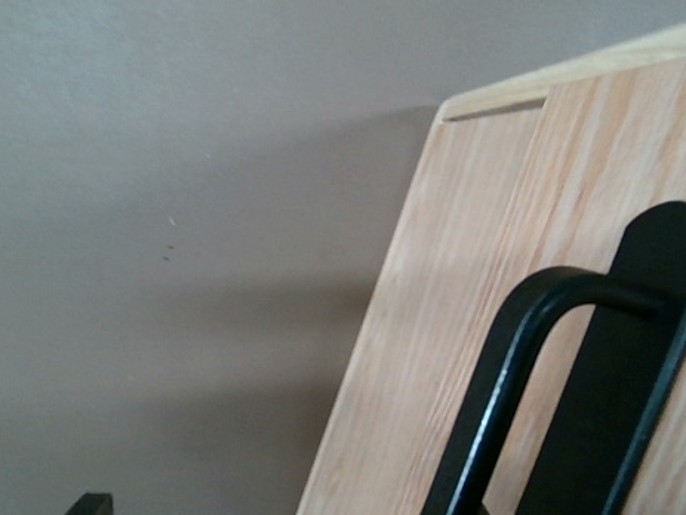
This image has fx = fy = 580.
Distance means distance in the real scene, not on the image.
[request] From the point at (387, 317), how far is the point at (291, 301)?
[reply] 7 centimeters.
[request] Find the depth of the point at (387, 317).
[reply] 35 centimeters.
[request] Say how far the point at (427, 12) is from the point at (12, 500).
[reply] 41 centimeters.
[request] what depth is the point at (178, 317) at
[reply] 36 centimeters.
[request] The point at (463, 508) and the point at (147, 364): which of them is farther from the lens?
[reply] The point at (147, 364).
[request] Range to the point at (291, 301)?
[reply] 37 centimeters.
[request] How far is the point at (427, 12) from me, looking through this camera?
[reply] 36 centimeters.
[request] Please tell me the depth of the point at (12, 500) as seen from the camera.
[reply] 35 centimeters.
